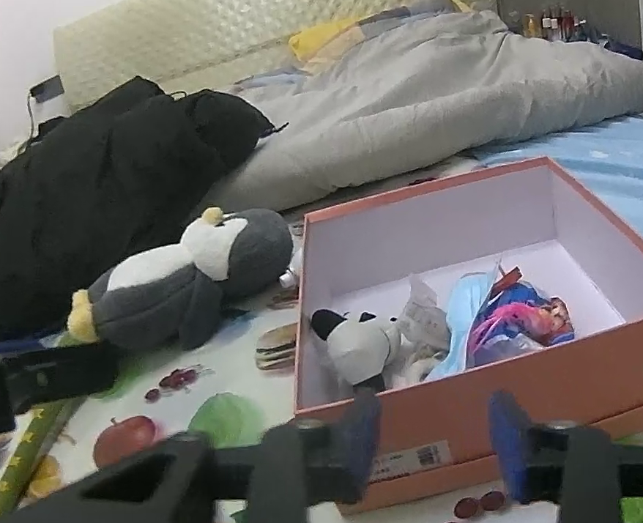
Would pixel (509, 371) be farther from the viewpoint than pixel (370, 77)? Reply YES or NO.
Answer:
NO.
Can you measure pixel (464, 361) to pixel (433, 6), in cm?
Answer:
145.8 cm.
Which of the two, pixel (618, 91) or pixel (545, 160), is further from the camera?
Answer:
Pixel (618, 91).
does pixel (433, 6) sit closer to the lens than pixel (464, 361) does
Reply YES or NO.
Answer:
NO.
